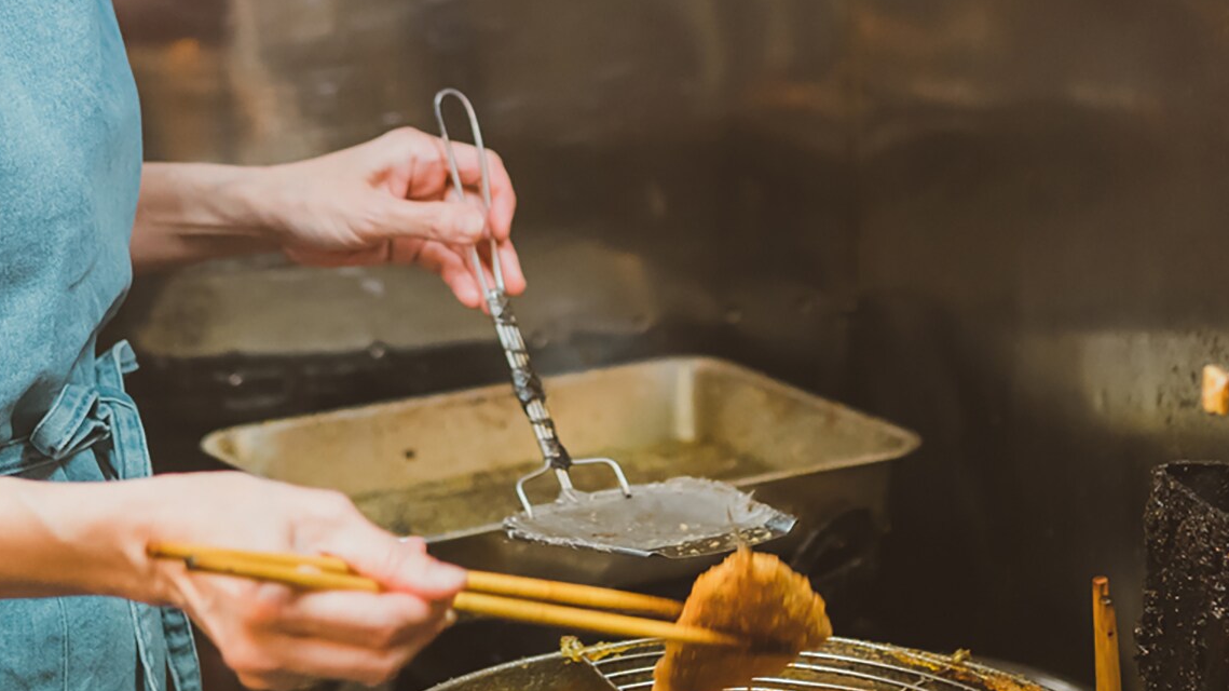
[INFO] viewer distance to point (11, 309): 4.2 ft
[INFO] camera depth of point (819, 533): 5.9 ft
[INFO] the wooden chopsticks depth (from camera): 3.8 ft
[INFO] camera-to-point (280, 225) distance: 5.2 ft
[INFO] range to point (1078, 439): 5.9 ft
